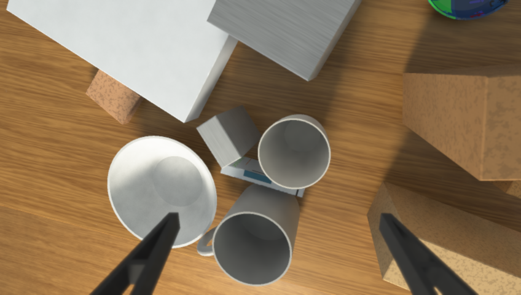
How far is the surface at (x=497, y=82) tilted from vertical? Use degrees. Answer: About 90 degrees
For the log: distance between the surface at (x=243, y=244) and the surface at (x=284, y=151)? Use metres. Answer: About 0.12 m
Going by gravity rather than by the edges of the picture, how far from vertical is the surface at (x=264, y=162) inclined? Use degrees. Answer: About 2 degrees
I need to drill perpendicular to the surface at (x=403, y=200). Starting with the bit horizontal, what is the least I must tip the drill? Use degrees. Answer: About 0 degrees
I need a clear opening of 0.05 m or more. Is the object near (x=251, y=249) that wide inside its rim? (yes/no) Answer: Yes
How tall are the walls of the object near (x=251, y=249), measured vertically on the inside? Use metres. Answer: About 0.09 m
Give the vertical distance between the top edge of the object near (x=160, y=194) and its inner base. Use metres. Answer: About 0.04 m
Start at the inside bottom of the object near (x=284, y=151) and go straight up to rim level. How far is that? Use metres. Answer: About 0.09 m
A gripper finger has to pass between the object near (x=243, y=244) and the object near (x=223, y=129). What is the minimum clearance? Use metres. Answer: About 0.04 m
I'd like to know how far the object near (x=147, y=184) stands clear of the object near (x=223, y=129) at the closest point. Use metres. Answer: About 0.03 m
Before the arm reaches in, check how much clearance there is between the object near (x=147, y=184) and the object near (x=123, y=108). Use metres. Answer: About 0.04 m
